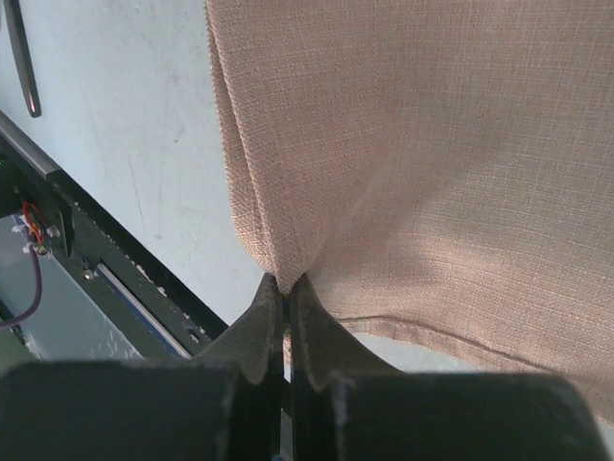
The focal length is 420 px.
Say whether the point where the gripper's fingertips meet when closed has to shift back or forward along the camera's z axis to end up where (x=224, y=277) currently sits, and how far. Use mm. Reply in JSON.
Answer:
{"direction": "forward", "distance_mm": 119}

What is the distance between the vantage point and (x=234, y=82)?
0.351ft

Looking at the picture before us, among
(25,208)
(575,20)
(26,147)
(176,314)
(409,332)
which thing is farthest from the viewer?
(25,208)

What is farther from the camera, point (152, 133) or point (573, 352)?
point (152, 133)

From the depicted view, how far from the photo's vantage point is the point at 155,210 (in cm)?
28.8

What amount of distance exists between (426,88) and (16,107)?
38.9 centimetres

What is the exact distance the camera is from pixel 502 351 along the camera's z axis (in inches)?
6.58

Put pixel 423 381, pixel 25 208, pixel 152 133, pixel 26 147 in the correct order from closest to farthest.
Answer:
pixel 423 381 < pixel 152 133 < pixel 26 147 < pixel 25 208

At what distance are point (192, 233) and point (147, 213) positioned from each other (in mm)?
51

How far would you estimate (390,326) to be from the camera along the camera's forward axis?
19.5 cm

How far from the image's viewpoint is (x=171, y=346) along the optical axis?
1.187ft

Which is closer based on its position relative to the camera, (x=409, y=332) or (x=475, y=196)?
(x=475, y=196)

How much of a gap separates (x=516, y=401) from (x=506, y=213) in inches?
4.95

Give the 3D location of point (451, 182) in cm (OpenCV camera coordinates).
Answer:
(5.2, -1.7, 15.2)

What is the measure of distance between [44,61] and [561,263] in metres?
0.354

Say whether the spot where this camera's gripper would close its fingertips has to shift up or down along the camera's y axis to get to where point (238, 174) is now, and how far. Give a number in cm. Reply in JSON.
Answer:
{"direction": "up", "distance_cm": 3.3}

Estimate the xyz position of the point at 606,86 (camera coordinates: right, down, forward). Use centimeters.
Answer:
(8.2, -3.9, 11.5)

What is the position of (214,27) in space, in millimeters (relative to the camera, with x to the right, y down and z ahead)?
(-24, -51, 103)

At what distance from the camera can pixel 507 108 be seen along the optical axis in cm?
13.2

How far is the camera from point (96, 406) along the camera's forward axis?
3.1cm

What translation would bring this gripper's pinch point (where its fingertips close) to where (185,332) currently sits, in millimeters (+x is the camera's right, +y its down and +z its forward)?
(-92, 66, 182)

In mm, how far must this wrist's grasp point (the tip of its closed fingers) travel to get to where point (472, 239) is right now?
70

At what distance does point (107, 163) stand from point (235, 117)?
0.233 m

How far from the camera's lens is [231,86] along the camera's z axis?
0.352ft

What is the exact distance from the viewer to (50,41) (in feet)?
0.935

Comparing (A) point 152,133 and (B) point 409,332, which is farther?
(A) point 152,133

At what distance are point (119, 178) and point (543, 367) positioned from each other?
0.936ft
